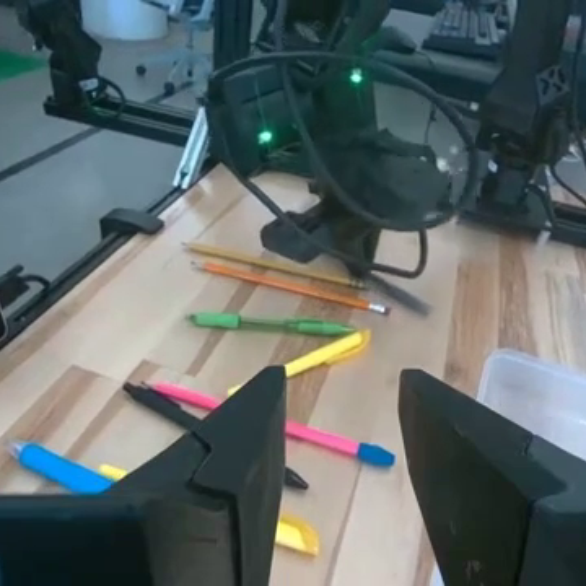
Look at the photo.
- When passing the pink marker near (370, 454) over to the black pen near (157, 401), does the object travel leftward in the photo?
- yes
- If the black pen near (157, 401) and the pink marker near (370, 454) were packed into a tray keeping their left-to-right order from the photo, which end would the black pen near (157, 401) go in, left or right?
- left
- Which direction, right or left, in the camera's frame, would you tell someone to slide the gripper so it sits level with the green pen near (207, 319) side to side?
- left
